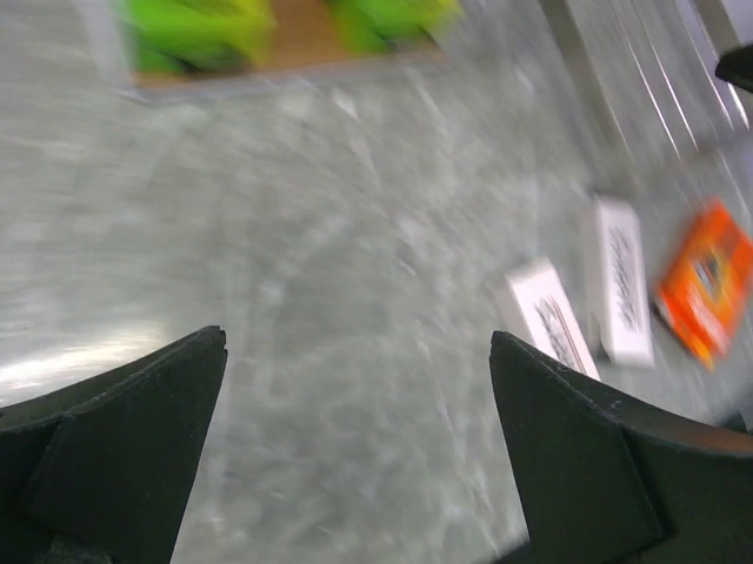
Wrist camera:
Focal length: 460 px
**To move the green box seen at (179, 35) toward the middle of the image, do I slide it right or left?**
right

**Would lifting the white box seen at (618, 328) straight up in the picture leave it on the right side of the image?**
yes

